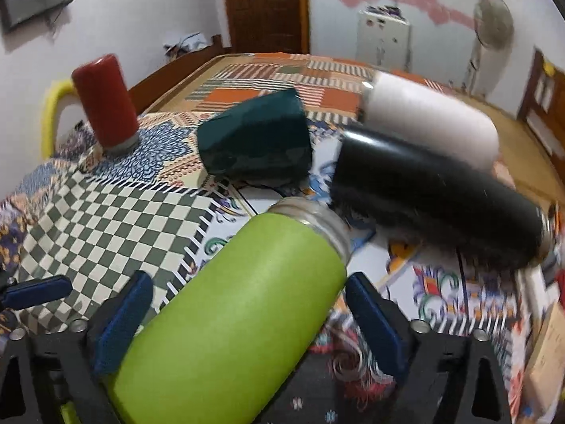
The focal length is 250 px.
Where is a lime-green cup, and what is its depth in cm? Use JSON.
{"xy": [231, 327], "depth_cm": 7.6}
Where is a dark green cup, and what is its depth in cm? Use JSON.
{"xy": [259, 140], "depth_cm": 17.3}
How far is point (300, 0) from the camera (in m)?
1.364
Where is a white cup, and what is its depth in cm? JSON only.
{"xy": [434, 120], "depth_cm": 14.5}
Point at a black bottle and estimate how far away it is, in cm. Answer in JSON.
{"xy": [434, 192], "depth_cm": 12.3}
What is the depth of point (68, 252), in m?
0.183
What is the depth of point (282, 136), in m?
0.170
